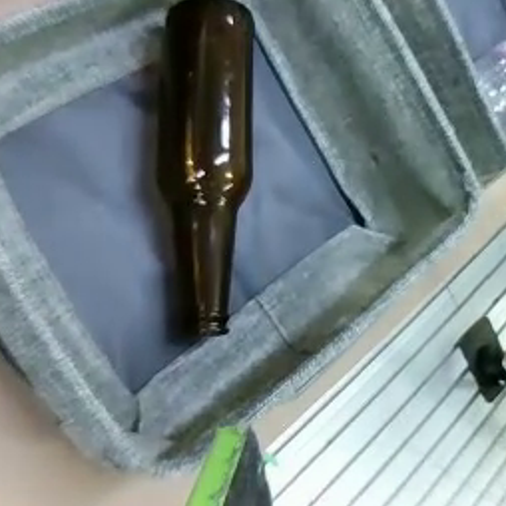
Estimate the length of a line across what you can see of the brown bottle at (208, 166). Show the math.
Real size ≈ 5.3 cm
Edge pixels: (159, 165), (250, 167)
Size in the image = √((250 - 159)² + (167 - 165)²) = 91 px
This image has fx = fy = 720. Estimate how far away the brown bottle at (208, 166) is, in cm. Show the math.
Depth = focal length × real size / size in the image = 720 × 5.3 / 91 = 41.9 cm
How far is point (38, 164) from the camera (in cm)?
36.8
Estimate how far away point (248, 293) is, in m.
0.438
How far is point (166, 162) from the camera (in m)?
0.404
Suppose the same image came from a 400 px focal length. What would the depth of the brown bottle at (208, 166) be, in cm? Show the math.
Depth = focal length × real size / size in the image = 400 × 5.3 / 91 = 23.3 cm
